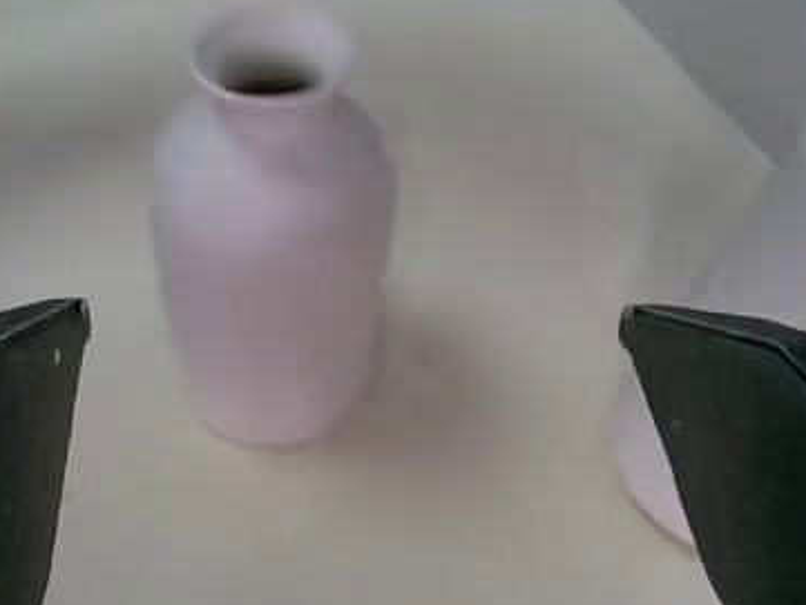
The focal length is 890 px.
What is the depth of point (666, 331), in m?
0.097
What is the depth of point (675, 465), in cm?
9.5
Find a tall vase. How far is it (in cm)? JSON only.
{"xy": [275, 202], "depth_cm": 23.3}
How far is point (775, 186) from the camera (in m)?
0.238
